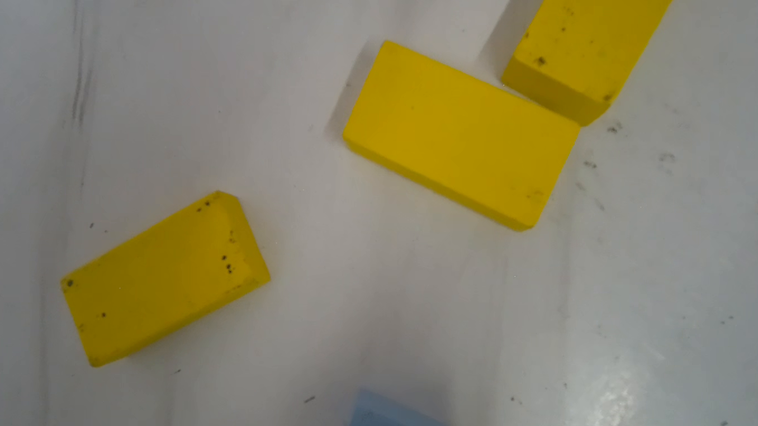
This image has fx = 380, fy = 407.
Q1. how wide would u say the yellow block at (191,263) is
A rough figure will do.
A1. 3 cm

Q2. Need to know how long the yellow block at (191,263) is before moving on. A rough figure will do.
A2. 6 cm

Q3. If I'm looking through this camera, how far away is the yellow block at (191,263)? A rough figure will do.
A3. 11 cm

